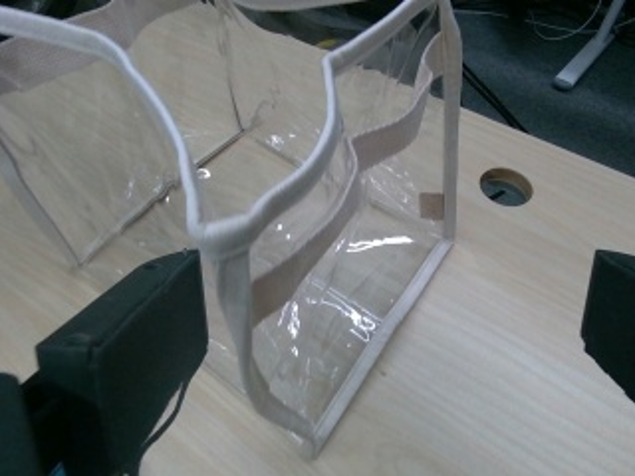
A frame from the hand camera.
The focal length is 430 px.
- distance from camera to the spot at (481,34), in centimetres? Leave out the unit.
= 169.1
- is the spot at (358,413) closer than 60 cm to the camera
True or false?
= True.
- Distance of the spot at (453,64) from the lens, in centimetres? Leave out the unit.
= 23.3
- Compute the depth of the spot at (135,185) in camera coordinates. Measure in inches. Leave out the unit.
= 16.5
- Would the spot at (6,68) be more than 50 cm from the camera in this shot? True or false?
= False.
